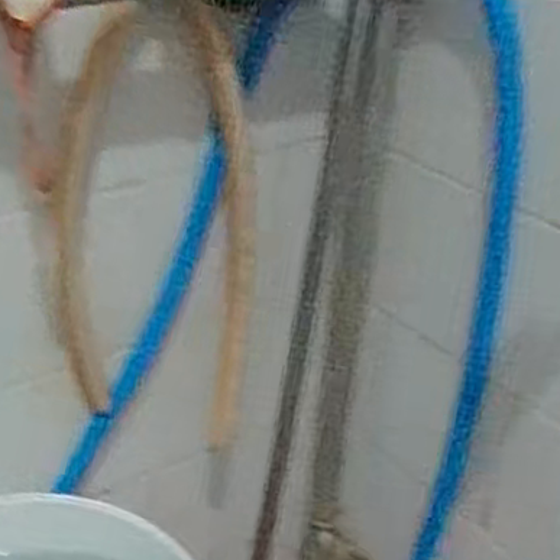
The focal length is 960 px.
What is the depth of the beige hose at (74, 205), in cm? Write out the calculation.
Opposite edges: (209, 4), (209, 451)
True size ≈ 36.7 cm
Size in the image = 451 - 4 = 447 px
Depth = focal length · true size / size in the image = 960 · 36.7 / 447 = 78.8 cm
